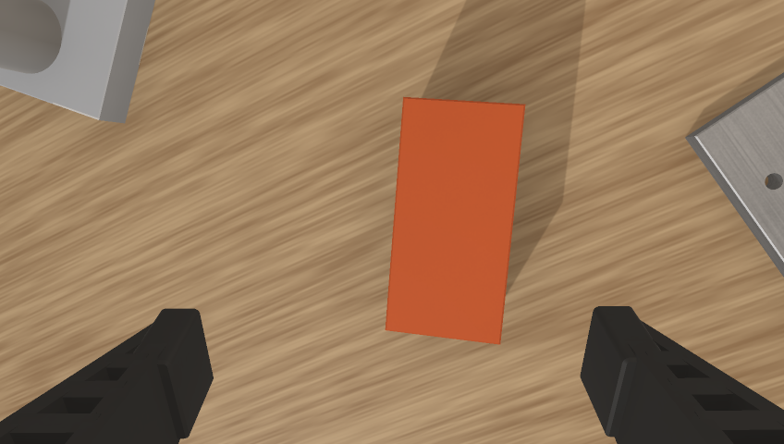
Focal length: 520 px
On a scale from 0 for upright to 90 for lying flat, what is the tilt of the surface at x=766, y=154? ~90 deg
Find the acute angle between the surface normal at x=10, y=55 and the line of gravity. ~90 deg
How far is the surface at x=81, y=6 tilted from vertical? ~90 deg
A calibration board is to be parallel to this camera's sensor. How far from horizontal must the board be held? ~11 deg
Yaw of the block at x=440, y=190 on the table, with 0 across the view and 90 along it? ~86 deg
